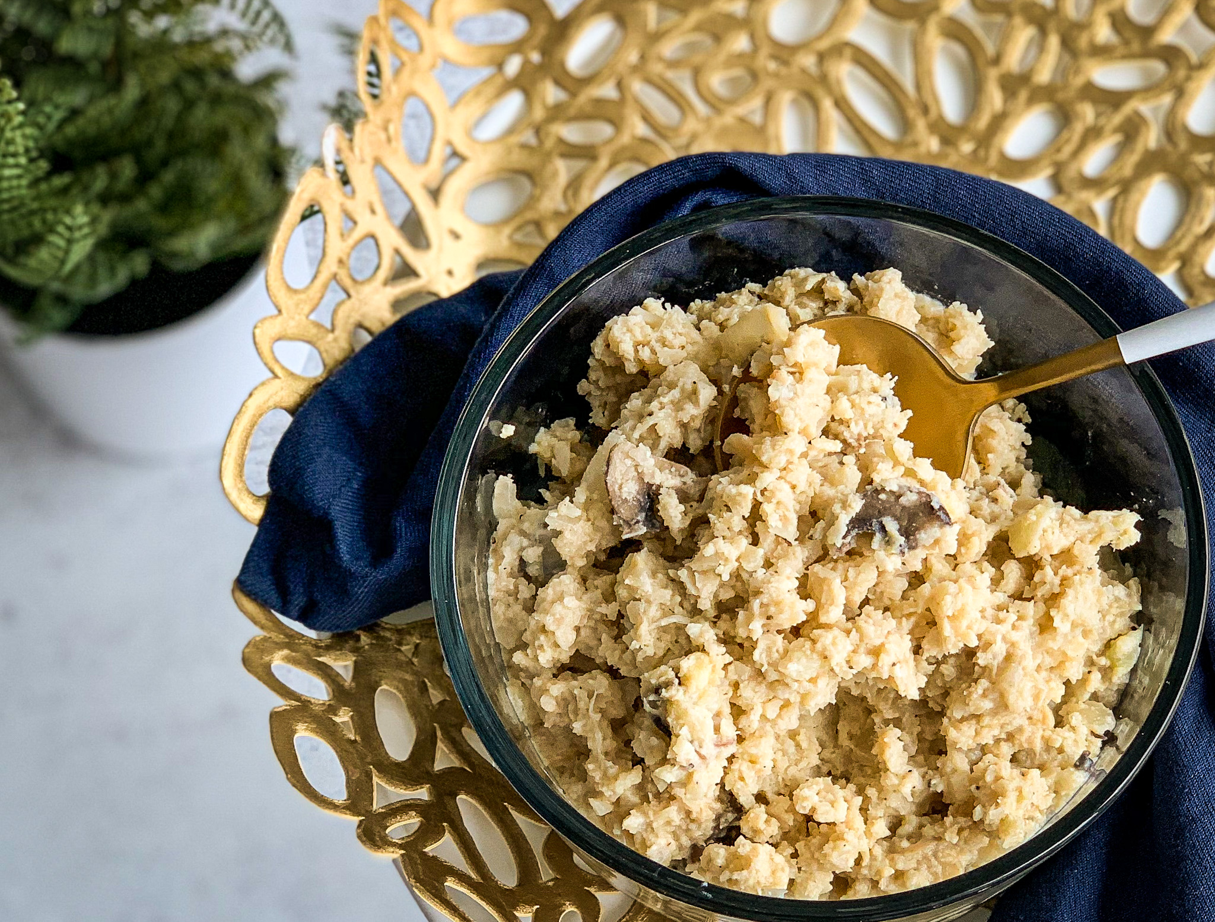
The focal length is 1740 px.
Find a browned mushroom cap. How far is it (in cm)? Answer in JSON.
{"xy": [897, 516], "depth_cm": 41.7}
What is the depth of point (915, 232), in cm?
46.1
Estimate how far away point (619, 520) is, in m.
0.433
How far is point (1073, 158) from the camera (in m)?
0.550
